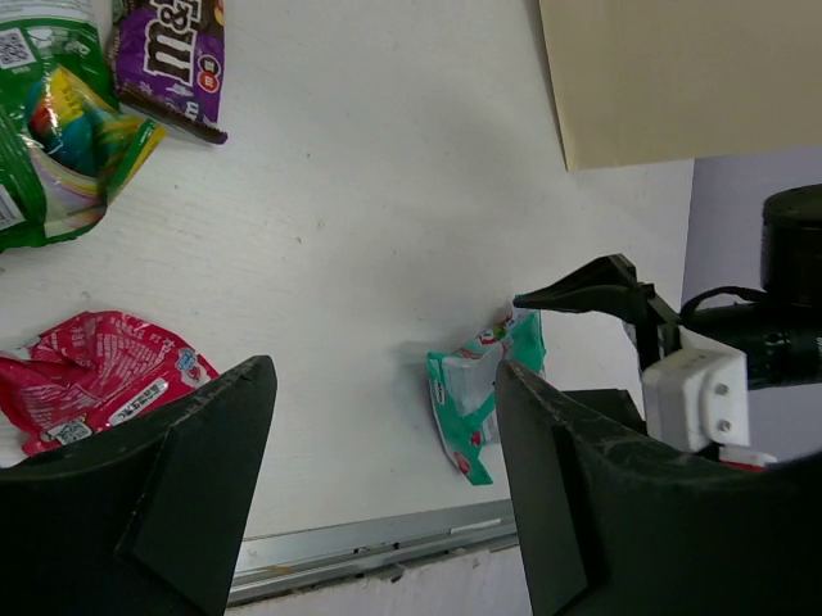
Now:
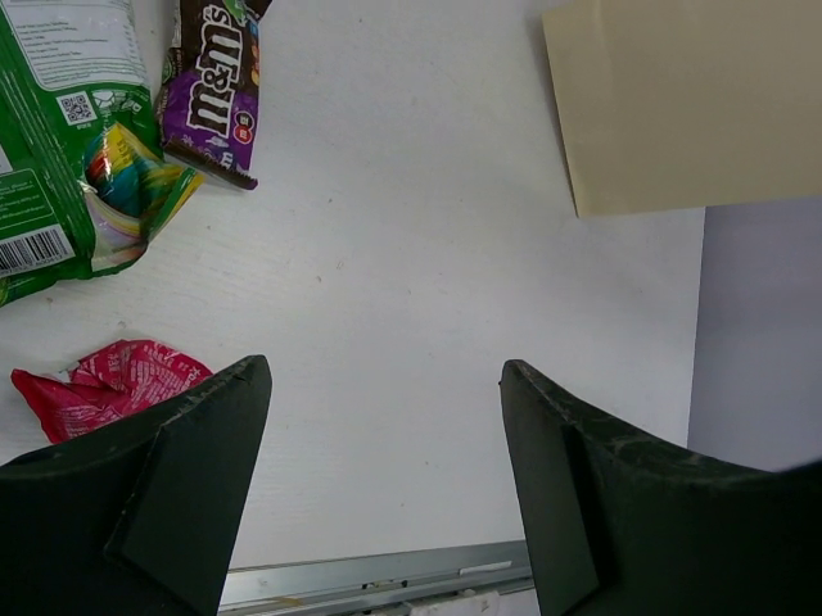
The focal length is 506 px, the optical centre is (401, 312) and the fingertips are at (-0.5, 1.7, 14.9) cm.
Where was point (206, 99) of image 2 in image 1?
[164, 41]
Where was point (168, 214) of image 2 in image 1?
[128, 173]
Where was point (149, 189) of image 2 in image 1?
[105, 144]
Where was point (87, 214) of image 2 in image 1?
[34, 173]
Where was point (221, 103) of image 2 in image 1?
[182, 46]
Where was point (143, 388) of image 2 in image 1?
[111, 363]
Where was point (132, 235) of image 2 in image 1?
[89, 196]
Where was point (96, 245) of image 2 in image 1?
[48, 208]
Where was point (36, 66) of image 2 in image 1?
out of view
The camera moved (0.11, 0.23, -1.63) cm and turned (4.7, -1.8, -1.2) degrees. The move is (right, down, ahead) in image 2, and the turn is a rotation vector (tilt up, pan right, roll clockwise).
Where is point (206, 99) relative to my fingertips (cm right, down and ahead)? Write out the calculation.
Match in image 1: (164, 41)
Lens distortion: small
Without the rotation = (164, 41) rotated by (-4.7, 1.8, 1.2) degrees = (197, 91)
Parallax in x = 197 − 206 = -9 px, too small to triangulate
Depth ≈ 27.6 cm
Right of the camera ≈ -10.8 cm
Down from the camera ≈ -11.8 cm
Offset = (right, down, depth) − fingertips = (-10.8, -11.8, 27.6) − (-0.5, 1.7, 14.9) = (-10.3, -13.5, 12.7) cm
Between the fingers? no
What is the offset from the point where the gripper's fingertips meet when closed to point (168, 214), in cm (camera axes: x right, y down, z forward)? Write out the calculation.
Match in image 1: (128, 173)
Lens distortion: small, but there's too little parallax to triangulate reliably
Depth ≈ 25.4 cm
Right of the camera = (x − centre x) × depth ÷ focal length = (168 − 401) × 25.4 ÷ 506 = -11.7 cm
Down from the camera = (y − centre y) × depth ÷ focal length = (214 − 312) × 25.4 ÷ 506 = -4.9 cm
Offset = (right, down, depth) − fingertips = (-11.7, -4.9, 25.4) − (-0.5, 1.7, 14.9) = (-11.2, -6.6, 10.5) cm
Between the fingers? no
